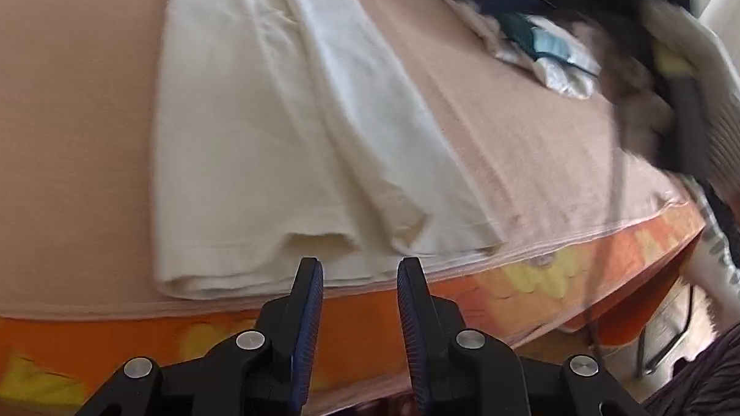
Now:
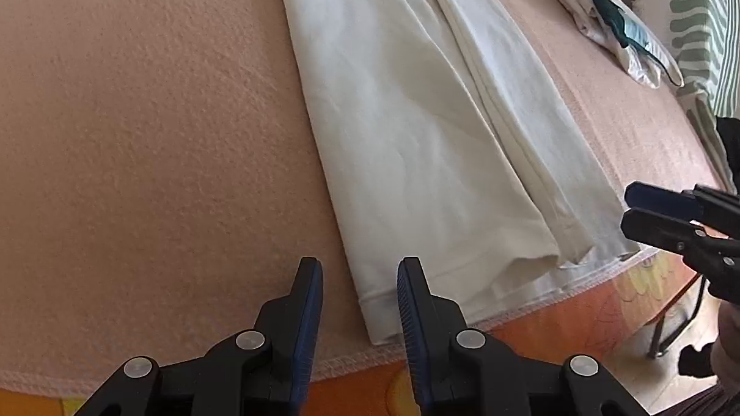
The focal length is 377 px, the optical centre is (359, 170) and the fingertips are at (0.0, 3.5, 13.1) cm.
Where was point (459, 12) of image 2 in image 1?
[321, 46]
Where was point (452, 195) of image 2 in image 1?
[255, 192]
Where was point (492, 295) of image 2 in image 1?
[283, 274]
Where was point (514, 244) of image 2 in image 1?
[300, 225]
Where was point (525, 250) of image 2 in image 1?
[307, 228]
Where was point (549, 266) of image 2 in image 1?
[343, 246]
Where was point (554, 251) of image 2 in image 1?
[342, 231]
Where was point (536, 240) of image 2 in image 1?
[325, 222]
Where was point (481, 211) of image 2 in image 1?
[281, 201]
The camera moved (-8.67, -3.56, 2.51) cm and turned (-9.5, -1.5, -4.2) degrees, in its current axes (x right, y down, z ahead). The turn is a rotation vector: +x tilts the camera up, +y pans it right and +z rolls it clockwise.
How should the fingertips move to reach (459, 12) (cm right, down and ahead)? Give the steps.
Same point in image 1: (321, 46)
Lens distortion: too large to triangulate
Estimated depth ≈ 24.9 cm
Right of the camera ≈ 7.2 cm
Down from the camera ≈ -11.4 cm
From the fingertips = (right, down, depth) - fingertips = (7.2, -11.4, 24.9) - (0.0, 3.5, 13.1) = (7.2, -14.9, 11.8) cm
Between the fingers? no
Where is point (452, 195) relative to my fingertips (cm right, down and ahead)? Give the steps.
Same point in image 1: (255, 192)
Lens distortion: small
Corrected for the turn = (255, 192) rotated by (9.5, 1.5, 4.2) degrees = (266, 122)
Shift in x = 266 - 452 = -186 px
Pixels from centre = 266 - 359 = -93 px
Depth = (focal length · move right - pixels from centre · move ahead) / shift = (377 · (-8.67) - (-93) · 2.51) / (-186) = (-3268.59 - (-233.43)) / (-186) = -3035.16 / (-186) = 16.3 cm
Right of the camera = (x - centre x) · depth / focal length = (452 - 359) · 16.3 / 377 = 4.0 cm
Down from the camera = (y - centre y) · depth / focal length = (195 - 170) · 16.3 / 377 = 1.1 cm
From the fingertips = (right, down, depth) - fingertips = (4.0, 1.1, 16.3) - (0.0, 3.5, 13.1) = (4.0, -2.4, 3.2) cm
Between the fingers? no
